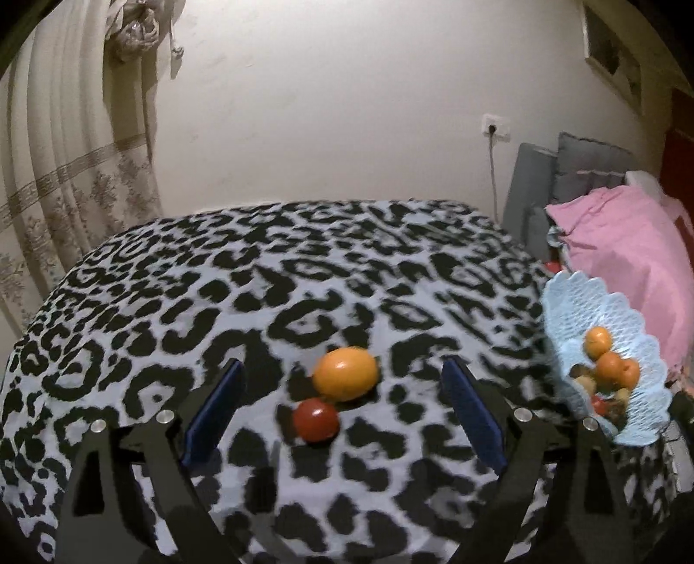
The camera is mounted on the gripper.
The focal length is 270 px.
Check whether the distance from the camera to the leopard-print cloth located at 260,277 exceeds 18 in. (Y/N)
N
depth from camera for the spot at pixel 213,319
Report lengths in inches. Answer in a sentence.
The camera sees the spot at pixel 213,319 at a depth of 8.7 in.
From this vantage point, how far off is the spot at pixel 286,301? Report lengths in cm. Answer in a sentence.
The estimated depth of the spot at pixel 286,301 from the camera is 24.7 cm.
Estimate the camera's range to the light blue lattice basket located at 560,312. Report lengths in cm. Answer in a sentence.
Seen from the camera, the light blue lattice basket located at 560,312 lies at a depth of 22.7 cm.
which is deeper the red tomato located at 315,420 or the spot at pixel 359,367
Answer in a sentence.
Looking at the red tomato located at 315,420 and the spot at pixel 359,367, the one further back is the spot at pixel 359,367.
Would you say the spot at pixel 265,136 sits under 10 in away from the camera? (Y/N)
N
